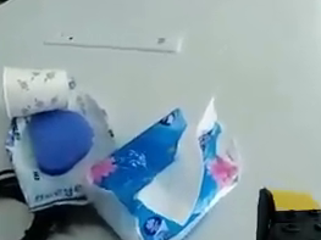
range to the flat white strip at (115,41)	50.6 centimeters
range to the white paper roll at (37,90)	29.8 centimeters
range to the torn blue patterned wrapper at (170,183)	20.2 centimeters
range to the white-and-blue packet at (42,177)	25.8 centimeters
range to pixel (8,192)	26.1 centimeters
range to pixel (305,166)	28.6 centimeters
